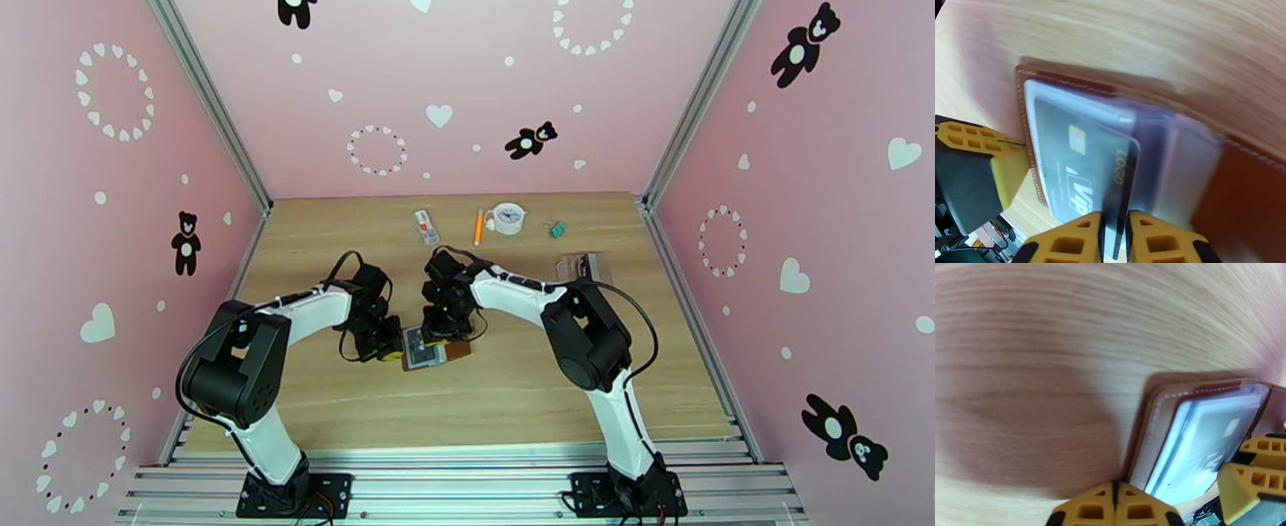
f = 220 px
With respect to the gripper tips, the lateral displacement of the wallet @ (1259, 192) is 6 cm to the right.
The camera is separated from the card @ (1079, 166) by 9 cm.
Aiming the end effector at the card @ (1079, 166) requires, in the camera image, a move up.
